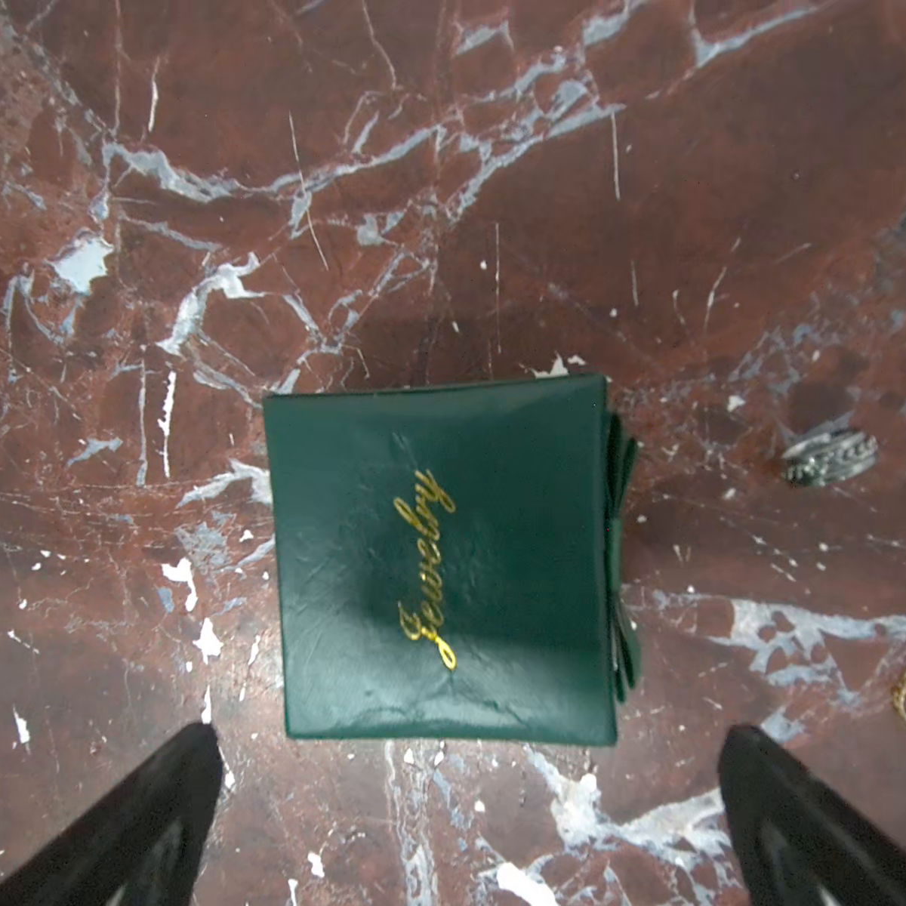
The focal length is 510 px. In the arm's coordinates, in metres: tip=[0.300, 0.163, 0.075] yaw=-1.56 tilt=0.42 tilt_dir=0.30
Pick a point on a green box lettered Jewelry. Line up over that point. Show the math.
Green box lettered Jewelry: at (439, 557)
Spot straight below the gripper: (480, 676)
Gap right in the picture ≈ -0.010 m
Gap up in the picture ≈ 0.026 m
Picture right, in the arm's axes = (cos(yaw), sin(yaw)) = (cos(-1.56), sin(-1.56)) = (0.011, -1.000)
Picture up, in the arm's axes = (-sin(yaw), cos(yaw)) = (1.000, 0.011)
Move = gap right * picture right + gap up * picture up = -0.010 * (0.011, -1.000) + 0.026 * (1.000, 0.011) = (0.026, 0.010) m
New position = tip + move = (0.300, 0.163) + (0.026, 0.010) = (0.326, 0.173) m
Length of the move = sqrt(0.026^2 + 0.010^2) = 0.028 m
Already lined up (within 0.02 m)? 0.028 >= 0.02, so no
